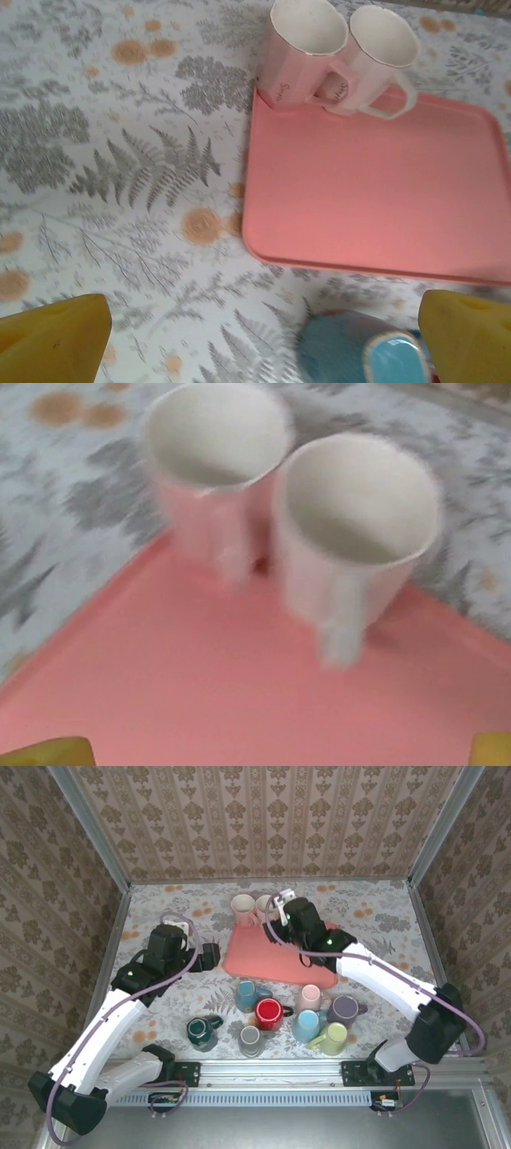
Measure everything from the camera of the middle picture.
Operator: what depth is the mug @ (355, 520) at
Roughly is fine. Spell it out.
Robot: Thirty-three centimetres.
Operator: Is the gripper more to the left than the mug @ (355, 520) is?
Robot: Yes.
